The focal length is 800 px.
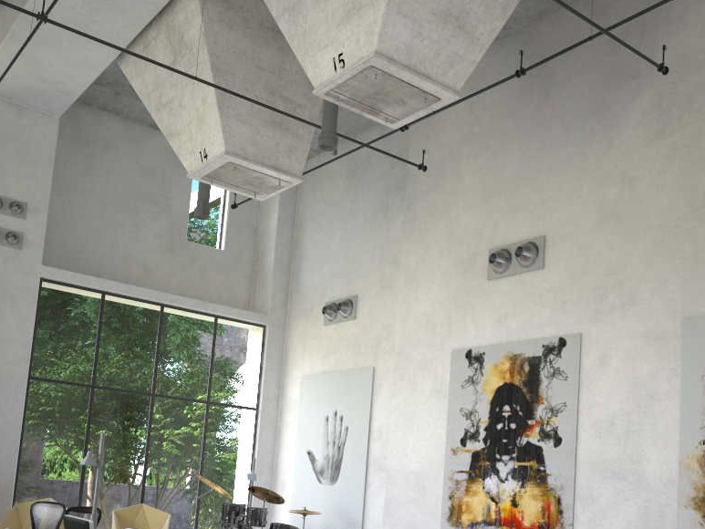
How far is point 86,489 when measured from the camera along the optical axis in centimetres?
3336

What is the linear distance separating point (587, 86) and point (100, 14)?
21.8ft

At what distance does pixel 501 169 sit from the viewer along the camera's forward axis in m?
12.1

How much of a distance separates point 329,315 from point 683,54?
7.75 meters

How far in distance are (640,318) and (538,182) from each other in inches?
107

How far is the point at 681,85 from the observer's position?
32.5 feet

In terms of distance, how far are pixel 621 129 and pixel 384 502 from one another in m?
6.44

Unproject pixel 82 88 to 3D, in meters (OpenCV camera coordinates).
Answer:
(-4.39, -2.81, 13.73)

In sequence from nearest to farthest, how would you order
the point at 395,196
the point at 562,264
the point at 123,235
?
the point at 562,264 → the point at 395,196 → the point at 123,235

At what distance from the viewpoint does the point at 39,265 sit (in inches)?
555

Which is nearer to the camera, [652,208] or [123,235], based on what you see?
[652,208]

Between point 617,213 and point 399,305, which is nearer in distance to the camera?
point 617,213

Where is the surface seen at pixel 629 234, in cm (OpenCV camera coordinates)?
(338, -35, 993)

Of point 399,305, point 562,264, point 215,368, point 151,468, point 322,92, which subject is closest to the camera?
point 322,92

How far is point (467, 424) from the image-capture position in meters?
11.3

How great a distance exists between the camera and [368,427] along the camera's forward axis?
13.8 metres

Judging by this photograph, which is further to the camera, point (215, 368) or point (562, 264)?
point (215, 368)

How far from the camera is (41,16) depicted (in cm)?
926

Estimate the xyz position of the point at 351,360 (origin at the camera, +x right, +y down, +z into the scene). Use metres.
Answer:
(-0.02, 1.77, 14.74)

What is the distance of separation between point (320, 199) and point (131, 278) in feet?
13.5

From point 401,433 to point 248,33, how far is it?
6.17m

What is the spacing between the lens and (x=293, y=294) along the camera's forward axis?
55.6ft

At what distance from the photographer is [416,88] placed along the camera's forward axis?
8.87 m
